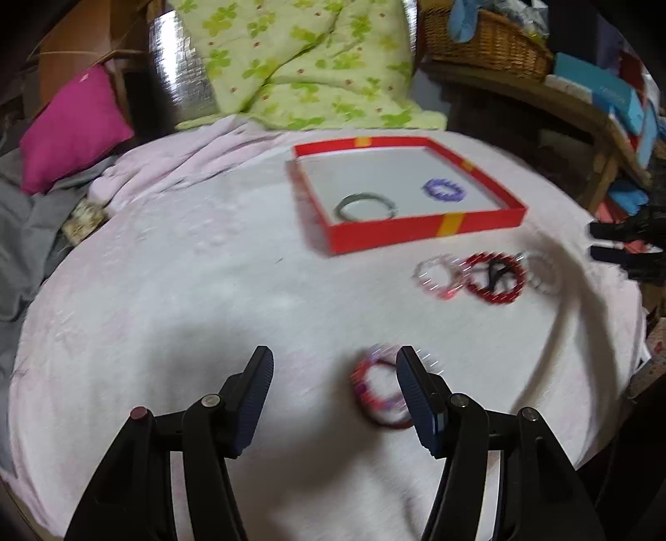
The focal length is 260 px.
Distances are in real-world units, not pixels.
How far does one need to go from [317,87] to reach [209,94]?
391 millimetres

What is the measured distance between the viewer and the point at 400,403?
5.66 inches

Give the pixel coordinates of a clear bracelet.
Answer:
[435, 277]

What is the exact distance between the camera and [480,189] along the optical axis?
324 millimetres

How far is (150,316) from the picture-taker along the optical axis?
190 mm

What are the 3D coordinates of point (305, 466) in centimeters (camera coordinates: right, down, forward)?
(-1.6, 10.4, 12.0)

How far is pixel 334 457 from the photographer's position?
12.4 cm

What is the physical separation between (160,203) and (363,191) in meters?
0.345

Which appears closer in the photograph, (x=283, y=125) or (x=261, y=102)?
(x=283, y=125)

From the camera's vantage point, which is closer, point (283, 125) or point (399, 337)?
point (399, 337)

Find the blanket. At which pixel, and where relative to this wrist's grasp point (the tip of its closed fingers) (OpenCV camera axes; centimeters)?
(167, 271), offset (-17.3, -5.0, 9.7)

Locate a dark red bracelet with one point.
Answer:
(495,279)

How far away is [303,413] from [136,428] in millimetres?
104

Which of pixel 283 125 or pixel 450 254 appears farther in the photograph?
pixel 283 125

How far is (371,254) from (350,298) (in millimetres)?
55

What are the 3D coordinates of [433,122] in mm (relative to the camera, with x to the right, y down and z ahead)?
(307, -494, 616)

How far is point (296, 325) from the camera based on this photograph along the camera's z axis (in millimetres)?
186

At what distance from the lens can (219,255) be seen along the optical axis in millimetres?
241

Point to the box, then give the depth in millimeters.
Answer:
[419, 234], 235 millimeters

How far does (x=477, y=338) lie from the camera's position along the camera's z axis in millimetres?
170

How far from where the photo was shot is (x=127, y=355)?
162 millimetres
